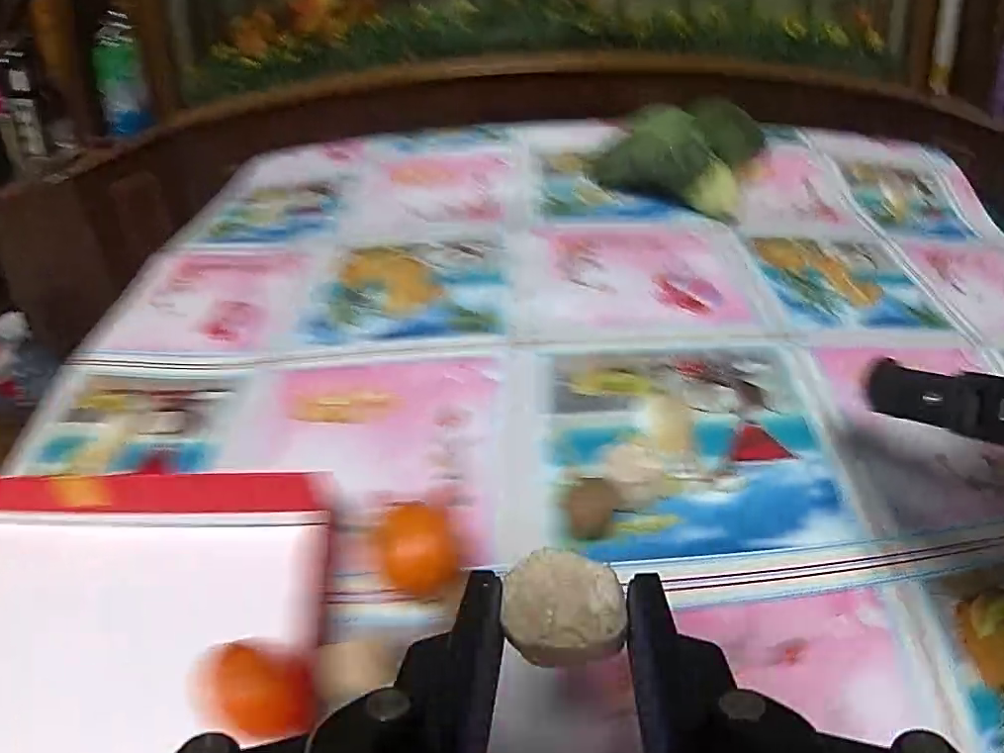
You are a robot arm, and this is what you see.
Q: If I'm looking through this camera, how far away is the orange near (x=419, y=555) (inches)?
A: 8in, roughly.
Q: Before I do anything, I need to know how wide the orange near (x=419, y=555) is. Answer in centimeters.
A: 3cm
